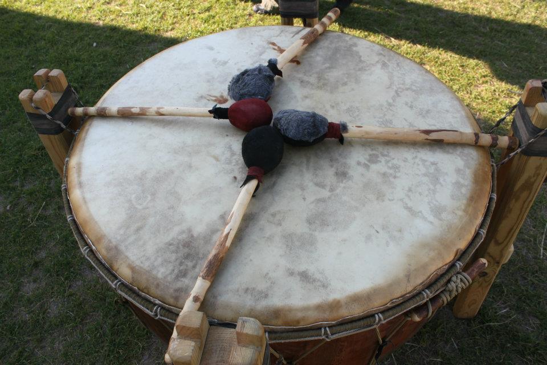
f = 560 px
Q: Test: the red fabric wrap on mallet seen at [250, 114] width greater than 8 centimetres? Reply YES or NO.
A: NO
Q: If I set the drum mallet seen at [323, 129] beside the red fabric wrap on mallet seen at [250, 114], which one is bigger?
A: drum mallet
